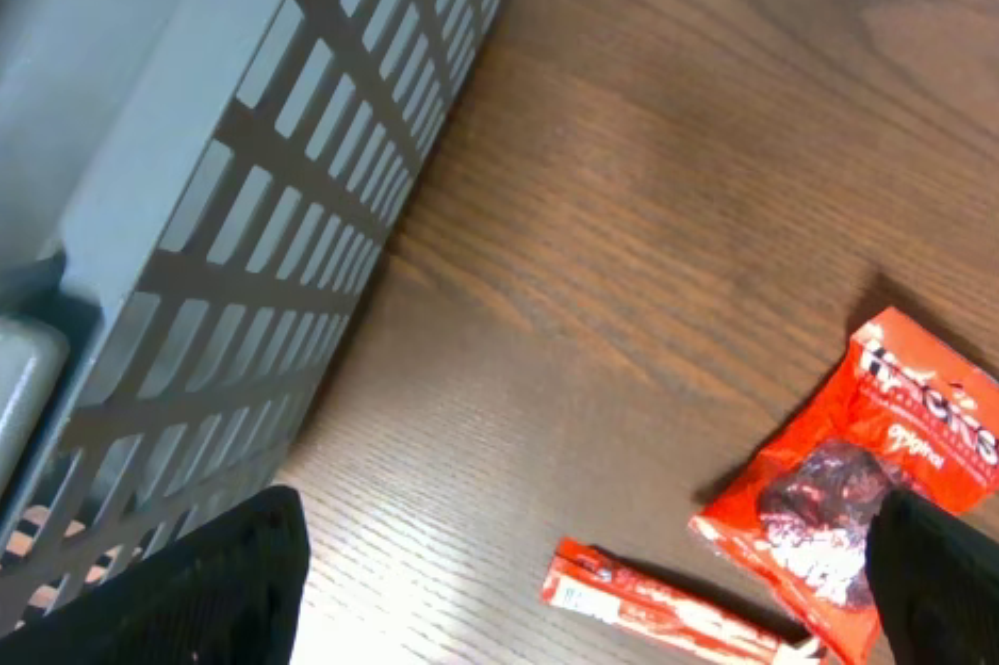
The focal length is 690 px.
- side offset from the jaws to the red snack bag at x=910, y=423: Right by 165 mm
- jaw tip to the grey plastic basket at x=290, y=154 distance: 138 mm
- forward end effector travel left to the red snack bag at x=910, y=423: 210 mm
